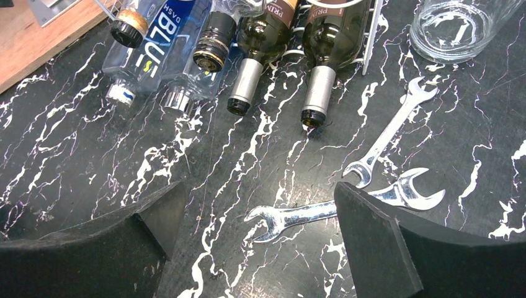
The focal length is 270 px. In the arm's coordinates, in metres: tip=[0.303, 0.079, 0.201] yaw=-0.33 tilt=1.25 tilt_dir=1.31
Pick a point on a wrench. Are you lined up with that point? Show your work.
Wrench: at (417, 96)
Where the gripper would land if lowered straight down: (289, 222)
Gap right in the image ≈ 0.170 m
Gap up in the image ≈ 0.149 m
Image right, in the arm's axes = (cos(yaw), sin(yaw)) = (cos(-0.33), sin(-0.33)) = (0.946, -0.324)
Image up, in the arm's axes = (-sin(yaw), cos(yaw)) = (0.324, 0.946)
Move = gap right × image right + gap up × image up = 0.170 × (0.946, -0.324) + 0.149 × (0.324, 0.946) = (0.209, 0.086) m
Goal = tip + move = (0.303, 0.079) + (0.209, 0.086) = (0.512, 0.165) m
Distance to move = √(0.209² + 0.086²) = 0.226 m
Lined up (within 0.02 m)? 0.226 ≥ 0.02, so no
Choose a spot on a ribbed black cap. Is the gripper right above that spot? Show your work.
Ribbed black cap: at (126, 35)
Where the gripper would land if lowered straight down: (289, 222)
Gap right in the image ≈ -0.134 m
Gap up in the image ≈ 0.160 m
Image right, in the arm's axes = (cos(yaw), sin(yaw)) = (cos(-0.33), sin(-0.33)) = (0.946, -0.324)
Image up, in the arm's axes = (-sin(yaw), cos(yaw)) = (0.324, 0.946)
Move = gap right × image right + gap up × image up = -0.134 × (0.946, -0.324) + 0.160 × (0.324, 0.946) = (-0.075, 0.195) m
Goal = tip + move = (0.303, 0.079) + (-0.075, 0.195) = (0.228, 0.274) m
Distance to move = √((-0.075)² + 0.195²) = 0.209 m
Lined up (within 0.02 m)? 0.209 ≥ 0.02, so no
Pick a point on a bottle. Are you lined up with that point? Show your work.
Bottle: at (335, 28)
Where the gripper would land if lowered straight down: (289, 222)
Gap right in the image ≈ 0.070 m
Gap up in the image ≈ 0.211 m
Image right, in the arm's axes = (cos(yaw), sin(yaw)) = (cos(-0.33), sin(-0.33)) = (0.946, -0.324)
Image up, in the arm's axes = (-sin(yaw), cos(yaw)) = (0.324, 0.946)
Move = gap right × image right + gap up × image up = 0.070 × (0.946, -0.324) + 0.211 × (0.324, 0.946) = (0.135, 0.177) m
Goal = tip + move = (0.303, 0.079) + (0.135, 0.177) = (0.438, 0.256) m
Distance to move = √(0.135² + 0.177²) = 0.223 m
Lined up (within 0.02 m)? 0.223 ≥ 0.02, so no
